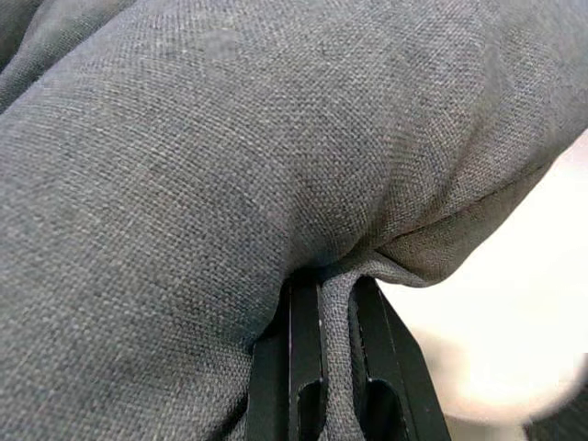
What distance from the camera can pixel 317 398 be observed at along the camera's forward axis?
0.218 ft

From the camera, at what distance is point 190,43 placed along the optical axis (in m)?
0.065

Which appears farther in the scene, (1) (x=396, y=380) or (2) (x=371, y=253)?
(2) (x=371, y=253)

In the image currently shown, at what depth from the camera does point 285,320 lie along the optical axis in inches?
3.04

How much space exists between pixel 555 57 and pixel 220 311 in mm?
101

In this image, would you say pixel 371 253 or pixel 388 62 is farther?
pixel 371 253

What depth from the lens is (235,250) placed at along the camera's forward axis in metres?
0.062

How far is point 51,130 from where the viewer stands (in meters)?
0.061

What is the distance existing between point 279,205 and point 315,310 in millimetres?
26

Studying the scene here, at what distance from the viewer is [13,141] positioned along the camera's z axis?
0.062 m

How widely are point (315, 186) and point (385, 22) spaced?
35 millimetres

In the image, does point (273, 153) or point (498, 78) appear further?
point (498, 78)

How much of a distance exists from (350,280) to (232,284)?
3.2cm

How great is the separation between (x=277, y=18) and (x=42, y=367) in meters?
0.069

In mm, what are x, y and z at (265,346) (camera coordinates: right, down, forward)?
(-6, 26, 73)

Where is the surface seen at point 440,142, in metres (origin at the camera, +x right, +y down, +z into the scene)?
(0.030, -0.015, 0.075)

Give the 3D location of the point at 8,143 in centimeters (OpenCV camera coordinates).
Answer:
(-4.8, -1.2, 6.2)

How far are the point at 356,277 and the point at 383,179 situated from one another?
27 mm

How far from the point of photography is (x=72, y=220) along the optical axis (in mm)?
57

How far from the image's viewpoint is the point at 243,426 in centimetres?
7.0

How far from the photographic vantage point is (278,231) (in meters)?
0.064
